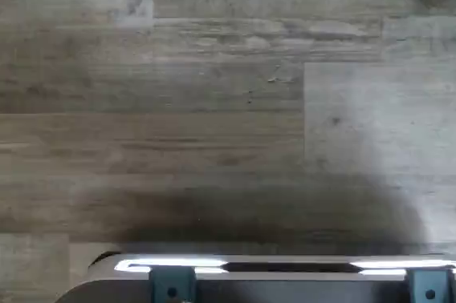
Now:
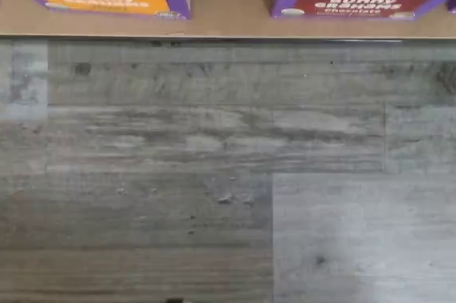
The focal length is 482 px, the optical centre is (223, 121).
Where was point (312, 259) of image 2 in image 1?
[330, 119]
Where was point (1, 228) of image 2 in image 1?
[124, 98]
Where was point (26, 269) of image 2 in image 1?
[141, 125]
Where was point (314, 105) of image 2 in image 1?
[333, 16]
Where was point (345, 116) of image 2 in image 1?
[355, 23]
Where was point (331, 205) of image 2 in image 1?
[344, 84]
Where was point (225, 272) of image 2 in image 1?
[272, 128]
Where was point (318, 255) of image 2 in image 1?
[334, 117]
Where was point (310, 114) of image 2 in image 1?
[330, 22]
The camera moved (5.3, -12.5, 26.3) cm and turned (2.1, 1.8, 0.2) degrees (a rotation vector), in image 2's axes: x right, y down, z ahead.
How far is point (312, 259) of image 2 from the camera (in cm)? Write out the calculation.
In image 1: (330, 119)
Lens distortion: small
Corrected for the turn = (330, 119) rotated by (-2.1, -1.8, -0.2) degrees = (314, 136)
Disparity in y = 136 - 259 = -123 px
Pixels from centre = 136 - 121 = 15 px
Depth = (focal length · move down - pixels from centre · move ahead) / disparity = (482 · (-12.5) - 15 · 26.3) / (-123) = (-6025 - 394.5) / (-123) = -6419.5 / (-123) = 52.2 cm
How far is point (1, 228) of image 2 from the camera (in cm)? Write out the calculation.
In image 1: (124, 98)
Lens distortion: small
Corrected for the turn = (124, 98) rotated by (-2.1, -1.8, -0.2) degrees = (108, 116)
Disparity in y = 116 - 228 = -112 px
Pixels from centre = 116 - 121 = -5 px
Depth = (focal length · move down - pixels from centre · move ahead) / disparity = (482 · (-12.5) - (-5) · 26.3) / (-112) = (-6025 - (-131.5)) / (-112) = -5893.5 / (-112) = 52.6 cm
